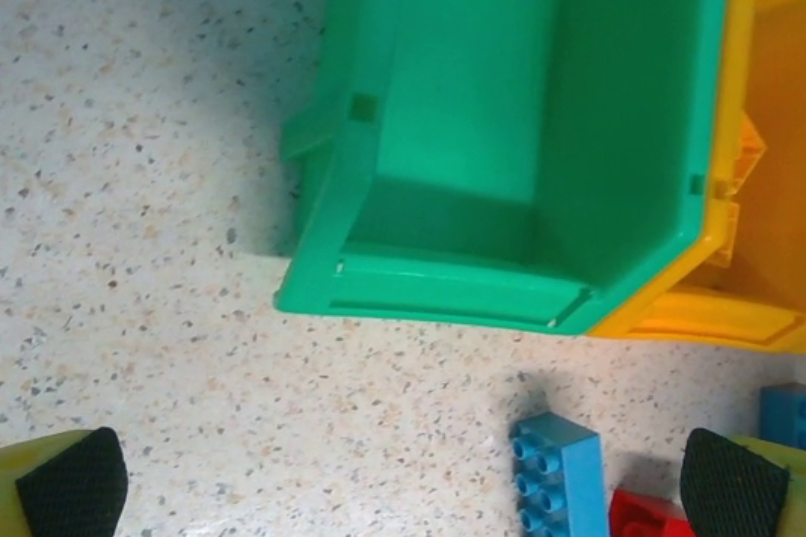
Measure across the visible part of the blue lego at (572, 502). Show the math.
Physical span ~ 3.7 cm
Opposite edges: (519, 508), (605, 499)
Apparent span = sqrt((605 - 519)**2 + (508 - 499)**2) = 86 px
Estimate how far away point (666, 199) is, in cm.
19.0
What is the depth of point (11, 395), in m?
0.18
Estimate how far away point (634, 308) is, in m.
0.21
